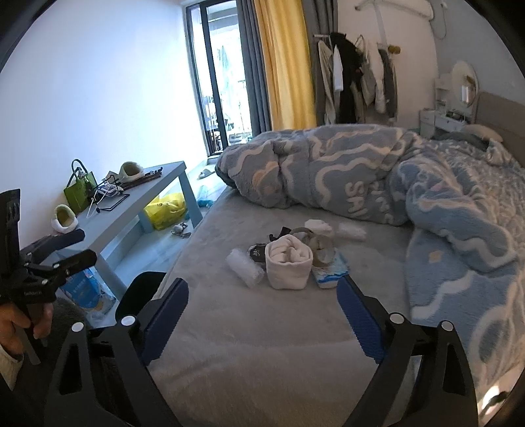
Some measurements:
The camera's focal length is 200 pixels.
Based on the image, is the rolled white cloth near (289, 259) more than 9.8 cm across?
A: No B: Yes
A
which way does the yellow bag near (166, 210) need to move to get to the rolled white cloth near (289, 259)? left or right?
A: left B: right
B
Tell me whether the yellow bag near (166, 210) has to head closer to the camera or farther from the camera to reach the crumpled white tissue.
A: closer B: farther
A
Depth from the camera, the yellow bag near (166, 210) as reference: is the blue-and-white packet closer or farther?
A: closer B: farther
A
The blue-and-white packet is the destination. Which way should the yellow bag near (166, 210) be pushed: left or right?
A: left B: right
B
Judging by the photo, is the yellow bag near (166, 210) more to the left or more to the right than the black wrapper?
A: right B: left
B
